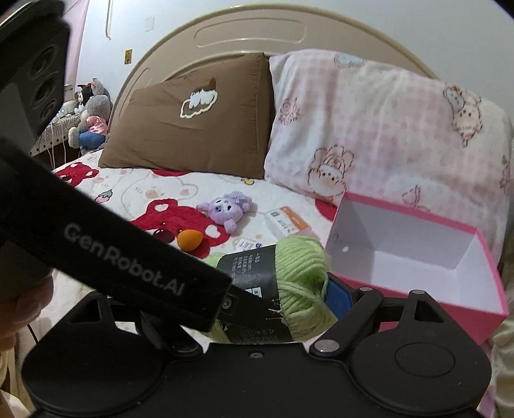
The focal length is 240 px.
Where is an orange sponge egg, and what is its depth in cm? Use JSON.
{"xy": [190, 238], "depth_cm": 42.3}
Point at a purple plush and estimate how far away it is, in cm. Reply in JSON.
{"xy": [225, 211], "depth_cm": 48.4}
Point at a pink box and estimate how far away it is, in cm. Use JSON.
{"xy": [397, 250], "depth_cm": 40.2}
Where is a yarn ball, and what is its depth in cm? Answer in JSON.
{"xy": [302, 264], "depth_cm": 11.8}
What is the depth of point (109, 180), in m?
0.667
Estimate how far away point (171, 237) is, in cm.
45.7
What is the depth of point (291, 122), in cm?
54.5
